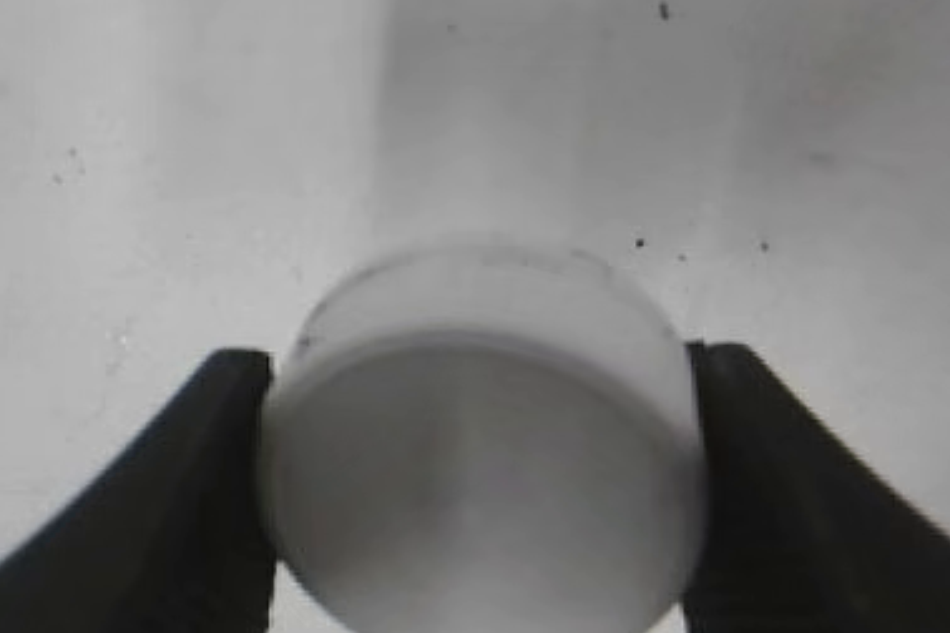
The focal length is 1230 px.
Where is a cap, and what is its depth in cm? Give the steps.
Location: (483, 460)
Edges: (260, 458), (702, 458)
Size in pixels = 702 - 260 = 442 px
Physical size ≈ 3.7 cm
Depth = focal length · physical size / size in pixels = 1230 · 3.7 / 442 = 10.3 cm
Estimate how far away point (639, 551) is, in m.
0.104
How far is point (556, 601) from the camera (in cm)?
10.6
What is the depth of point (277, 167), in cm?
15.5
